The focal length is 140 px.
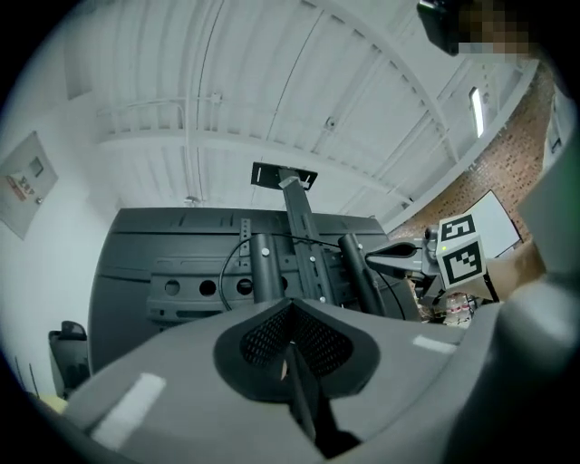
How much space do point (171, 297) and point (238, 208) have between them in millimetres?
345

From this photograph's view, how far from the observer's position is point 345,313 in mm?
77

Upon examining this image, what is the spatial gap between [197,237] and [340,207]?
8.899 feet

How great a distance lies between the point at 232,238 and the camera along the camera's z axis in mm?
370

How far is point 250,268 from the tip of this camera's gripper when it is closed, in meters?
0.169

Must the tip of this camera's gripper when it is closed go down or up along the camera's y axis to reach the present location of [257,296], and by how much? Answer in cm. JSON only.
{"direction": "down", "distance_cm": 4.5}

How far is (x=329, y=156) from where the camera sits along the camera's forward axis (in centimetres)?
164.3

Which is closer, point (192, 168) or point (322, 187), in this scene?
point (192, 168)

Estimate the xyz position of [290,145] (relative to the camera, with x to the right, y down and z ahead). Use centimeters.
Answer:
(2.2, -101.3, 143.9)

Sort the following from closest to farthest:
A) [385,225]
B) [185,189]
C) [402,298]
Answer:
[402,298]
[185,189]
[385,225]

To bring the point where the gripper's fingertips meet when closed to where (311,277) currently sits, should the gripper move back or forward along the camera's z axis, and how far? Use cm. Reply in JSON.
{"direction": "forward", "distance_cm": 16.3}

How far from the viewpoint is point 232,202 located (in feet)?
6.604

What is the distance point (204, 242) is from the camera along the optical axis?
0.337 meters

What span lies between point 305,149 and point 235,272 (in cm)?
170.1

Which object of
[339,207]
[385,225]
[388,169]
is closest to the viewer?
[388,169]

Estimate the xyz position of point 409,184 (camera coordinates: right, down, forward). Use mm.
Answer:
(2611, -1040, 2315)

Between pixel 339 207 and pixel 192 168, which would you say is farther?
pixel 339 207

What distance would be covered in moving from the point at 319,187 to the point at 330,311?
2215 millimetres

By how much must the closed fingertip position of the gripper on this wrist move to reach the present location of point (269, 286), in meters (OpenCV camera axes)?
(-0.037, 0.030, 0.089)

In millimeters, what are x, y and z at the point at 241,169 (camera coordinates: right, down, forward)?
(-584, -789, 1569)

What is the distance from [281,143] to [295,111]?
1.257 ft

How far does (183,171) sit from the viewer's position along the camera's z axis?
4.435 ft

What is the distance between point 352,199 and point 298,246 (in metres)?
2.641

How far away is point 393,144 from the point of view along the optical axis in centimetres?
151.5

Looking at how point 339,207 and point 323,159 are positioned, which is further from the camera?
point 339,207

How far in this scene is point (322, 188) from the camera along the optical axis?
2.145 m

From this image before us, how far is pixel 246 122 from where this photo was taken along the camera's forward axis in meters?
1.124
